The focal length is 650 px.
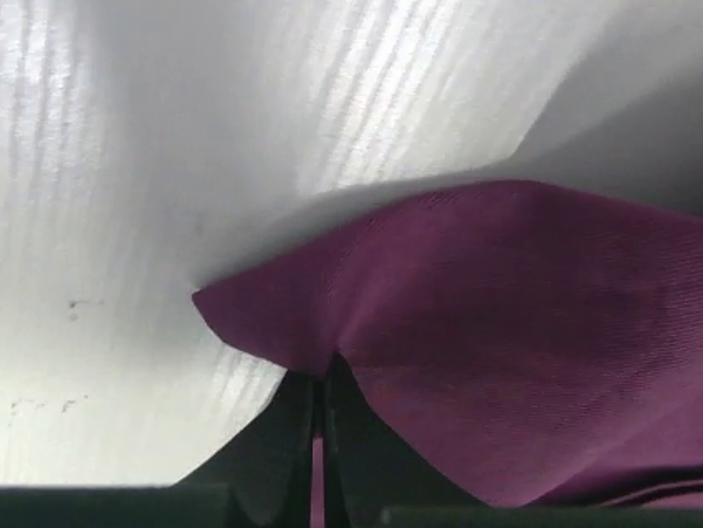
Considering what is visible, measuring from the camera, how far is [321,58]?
102 mm

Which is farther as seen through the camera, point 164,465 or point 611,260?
point 164,465

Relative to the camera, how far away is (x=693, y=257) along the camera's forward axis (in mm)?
131

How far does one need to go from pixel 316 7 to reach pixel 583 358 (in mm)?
97

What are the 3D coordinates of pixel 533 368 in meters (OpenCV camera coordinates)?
(0.042, 0.024, 0.150)

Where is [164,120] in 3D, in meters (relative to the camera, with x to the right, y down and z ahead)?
(-0.030, -0.023, 0.102)

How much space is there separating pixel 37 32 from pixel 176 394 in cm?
8.7

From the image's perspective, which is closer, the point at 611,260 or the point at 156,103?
the point at 156,103

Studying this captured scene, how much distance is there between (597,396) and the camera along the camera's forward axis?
0.500 feet

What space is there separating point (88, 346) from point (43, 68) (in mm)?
62

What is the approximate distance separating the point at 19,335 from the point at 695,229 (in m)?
0.135

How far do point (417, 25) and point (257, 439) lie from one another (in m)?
0.068

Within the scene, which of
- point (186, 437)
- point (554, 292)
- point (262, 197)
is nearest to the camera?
point (262, 197)

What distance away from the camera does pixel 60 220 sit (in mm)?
111

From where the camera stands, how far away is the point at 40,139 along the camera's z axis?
10.0cm

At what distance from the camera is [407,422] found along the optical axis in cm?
15.9

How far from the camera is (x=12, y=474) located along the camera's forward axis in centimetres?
15.6

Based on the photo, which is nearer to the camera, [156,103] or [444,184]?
[156,103]

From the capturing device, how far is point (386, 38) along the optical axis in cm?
10.2

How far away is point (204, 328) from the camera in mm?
136

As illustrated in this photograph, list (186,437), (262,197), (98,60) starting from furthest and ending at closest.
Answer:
(186,437) > (262,197) > (98,60)

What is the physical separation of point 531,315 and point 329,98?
0.068 metres

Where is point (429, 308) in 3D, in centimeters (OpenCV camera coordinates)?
(1.7, 1.0, 14.1)
